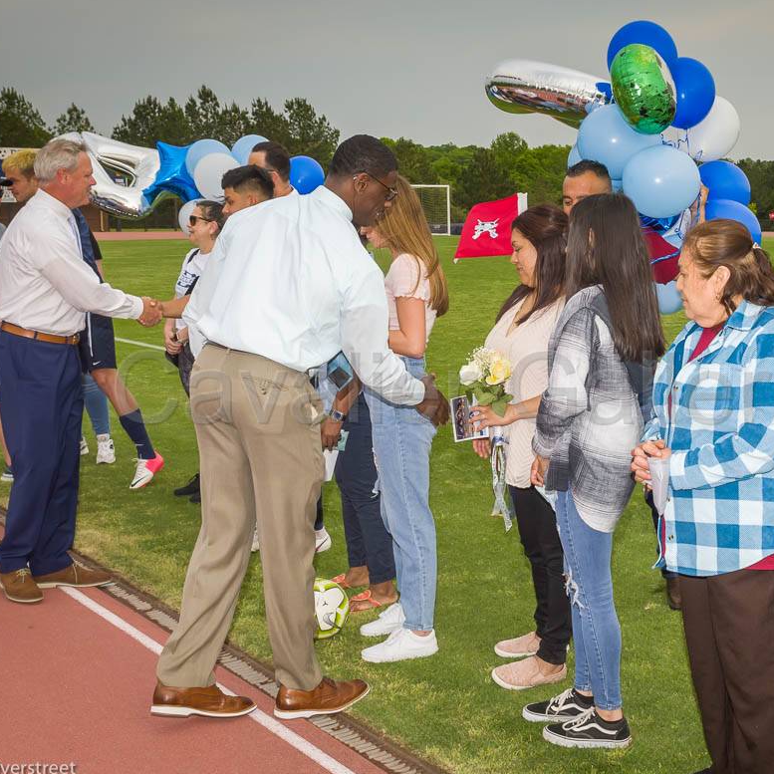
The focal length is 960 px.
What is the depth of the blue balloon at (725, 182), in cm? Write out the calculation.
Edge pixels: (701, 182), (749, 182)
True size ~ 28.8 cm
Size in pixels = 749 - 701 = 48 px
Distance from the camera = focal length * true size / size in pixels = 960 * 28.8 / 48 = 576.0 cm
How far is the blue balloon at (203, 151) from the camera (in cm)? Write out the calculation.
Edge pixels: (186, 165), (227, 147)
True size ~ 36.8 cm
Size in pixels = sqrt((227 - 186)**2 + (165 - 147)**2) = 45 px
Distance from the camera = focal length * true size / size in pixels = 960 * 36.8 / 45 = 785.1 cm
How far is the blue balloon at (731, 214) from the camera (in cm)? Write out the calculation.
Edge pixels: (706, 205), (761, 231)
True size ~ 35.0 cm
Size in pixels = sqrt((761 - 706)**2 + (231 - 205)**2) = 61 px
Distance from the camera = focal length * true size / size in pixels = 960 * 35.0 / 61 = 550.8 cm
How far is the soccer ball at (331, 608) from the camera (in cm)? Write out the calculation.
Edge pixels: (325, 579), (328, 638)
True size ~ 31.2 cm
Size in pixels = sqrt((328 - 325)**2 + (638 - 579)**2) = 59 px
Distance from the camera = focal length * true size / size in pixels = 960 * 31.2 / 59 = 507.7 cm
